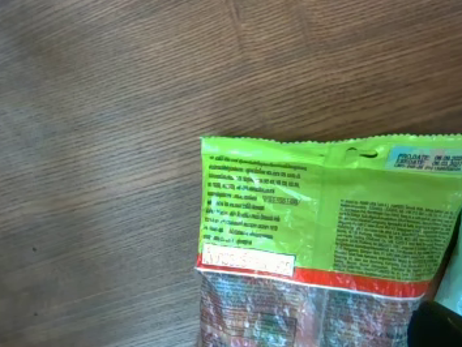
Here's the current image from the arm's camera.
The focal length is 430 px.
In camera coordinates, the green snack bag at (332, 214) has a depth of 22.0 centimetres.
Compared with the fingertips, the green snack bag at (332, 214) sits off to the side by 6.8 centimetres to the right.
